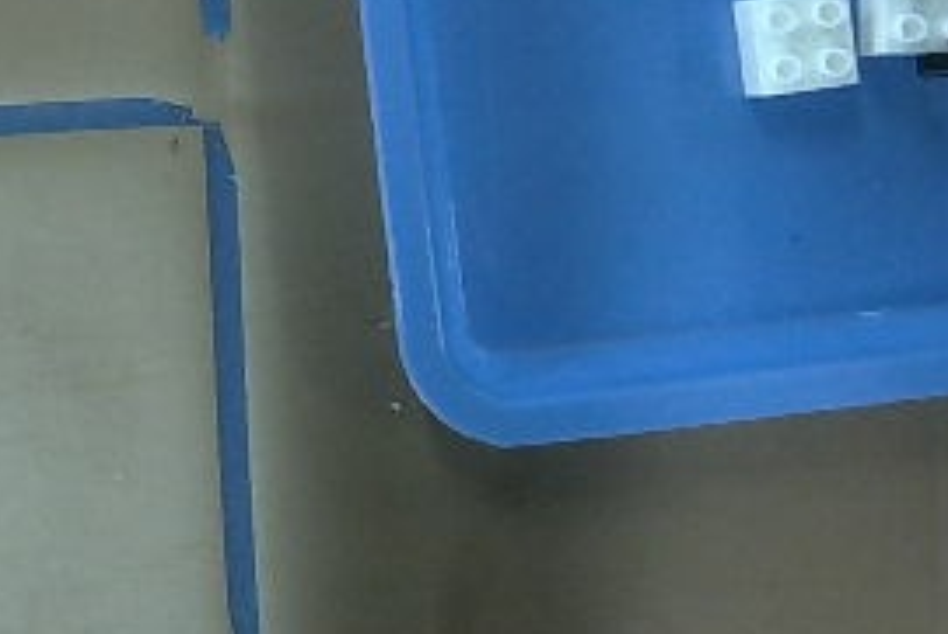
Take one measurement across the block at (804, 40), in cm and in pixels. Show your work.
Physical size ≈ 3.6 cm
Endpoints: (738, 50), (852, 34)
Size in pixels = √((852 − 738)² + (50 − 34)²) = 115 px
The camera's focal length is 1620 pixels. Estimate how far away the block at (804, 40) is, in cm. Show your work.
Distance = focal length × physical size ÷ size in pixels = 1620 × 3.6 ÷ 115 = 50.7 cm
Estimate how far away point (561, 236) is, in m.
0.539
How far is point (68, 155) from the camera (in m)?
0.533
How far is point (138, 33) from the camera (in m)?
0.533
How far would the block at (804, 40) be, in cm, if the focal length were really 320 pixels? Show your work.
Distance = focal length × physical size ÷ size in pixels = 320 × 3.6 ÷ 115 = 10.0 cm
